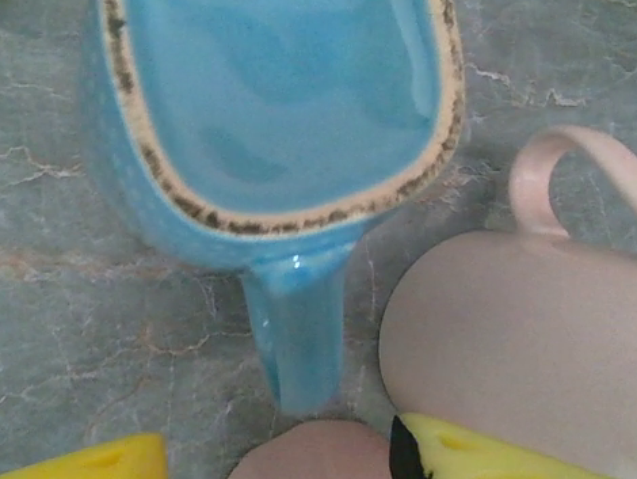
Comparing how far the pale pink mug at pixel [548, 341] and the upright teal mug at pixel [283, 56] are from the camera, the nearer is the upright teal mug.
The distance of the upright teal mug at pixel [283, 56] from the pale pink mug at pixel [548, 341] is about 0.09 m.
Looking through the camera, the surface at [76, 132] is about 0.16 m away.
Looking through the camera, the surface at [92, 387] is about 0.17 m away.
